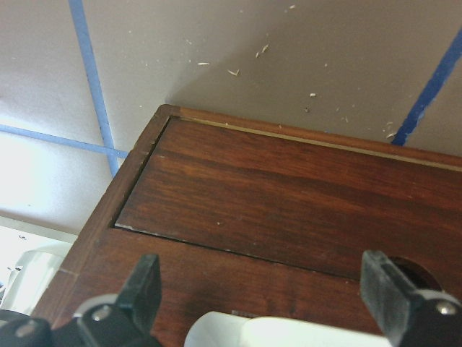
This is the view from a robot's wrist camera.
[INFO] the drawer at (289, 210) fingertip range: 0.049m
